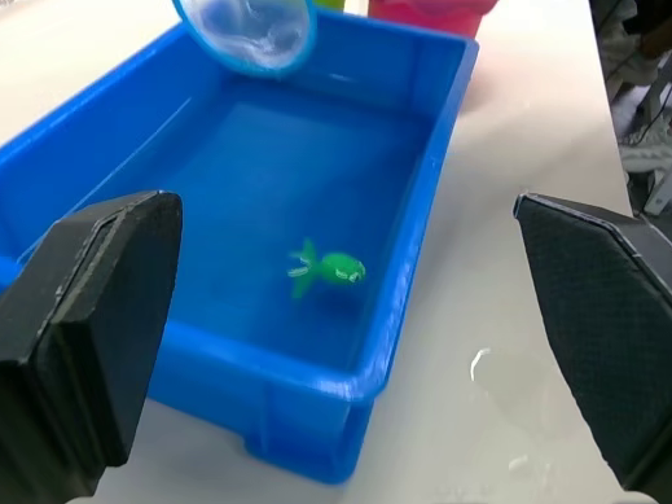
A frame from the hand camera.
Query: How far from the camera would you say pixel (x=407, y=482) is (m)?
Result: About 0.212 m
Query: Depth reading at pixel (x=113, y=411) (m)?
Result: About 0.066 m
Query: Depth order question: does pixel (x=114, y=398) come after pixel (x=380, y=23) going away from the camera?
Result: No
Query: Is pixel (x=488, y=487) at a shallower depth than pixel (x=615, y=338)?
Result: No
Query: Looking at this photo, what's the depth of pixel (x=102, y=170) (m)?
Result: About 0.292 m
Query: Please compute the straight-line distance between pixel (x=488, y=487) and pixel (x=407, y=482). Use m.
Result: About 0.034 m
